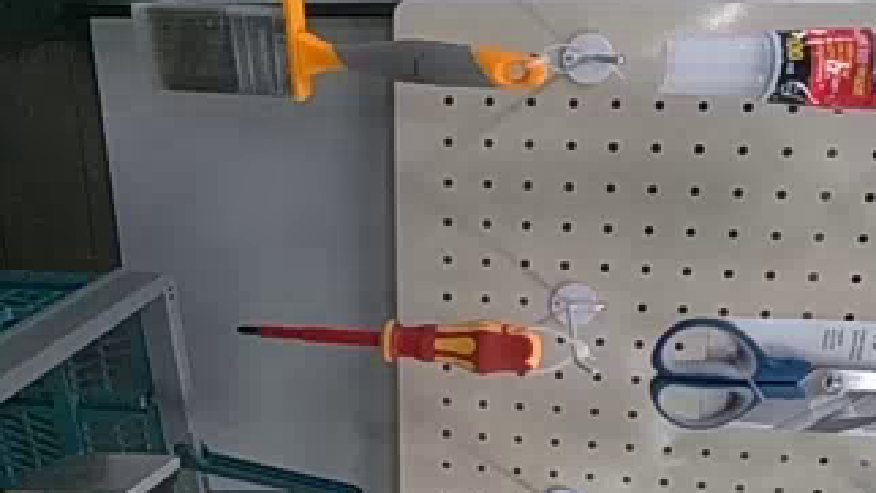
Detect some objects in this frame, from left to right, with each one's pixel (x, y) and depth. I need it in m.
red screwdriver: [480, 347]; 0.358 m
white hook: [591, 72]; 0.390 m

